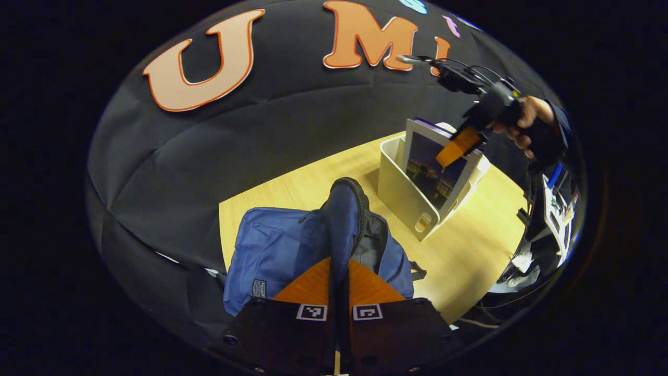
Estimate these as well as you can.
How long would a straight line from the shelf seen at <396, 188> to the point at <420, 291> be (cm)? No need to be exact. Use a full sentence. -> A straight line from the shelf seen at <396, 188> to the point at <420, 291> would be 31 cm long.
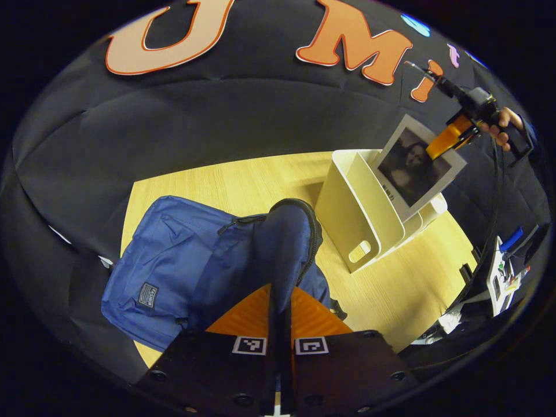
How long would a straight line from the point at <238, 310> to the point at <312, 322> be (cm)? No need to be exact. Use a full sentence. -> A straight line from the point at <238, 310> to the point at <312, 322> would be 4 cm long.
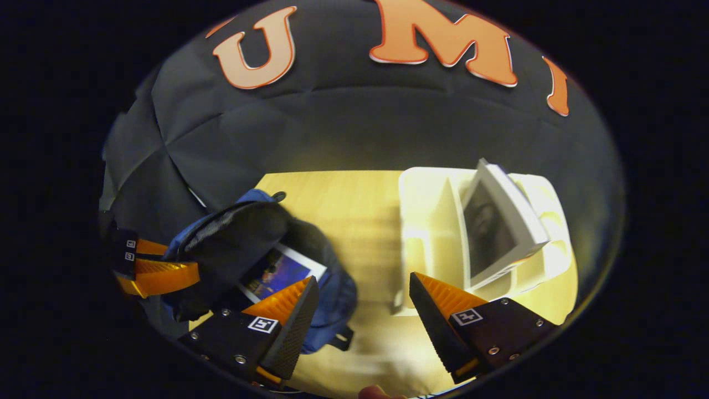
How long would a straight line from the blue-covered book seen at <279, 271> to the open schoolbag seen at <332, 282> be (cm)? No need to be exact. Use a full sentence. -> A straight line from the blue-covered book seen at <279, 271> to the open schoolbag seen at <332, 282> would be 9 cm long.
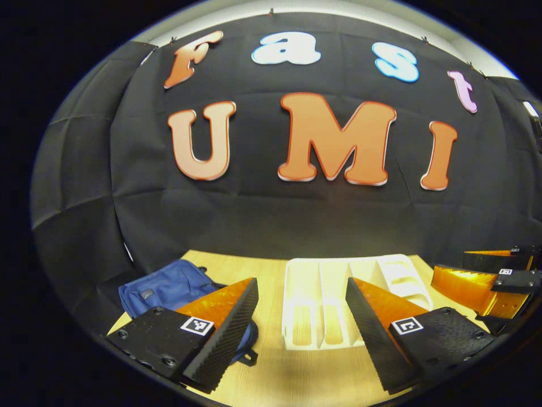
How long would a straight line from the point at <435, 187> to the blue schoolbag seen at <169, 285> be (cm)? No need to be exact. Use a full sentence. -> A straight line from the point at <435, 187> to the blue schoolbag seen at <169, 285> would be 101 cm long.
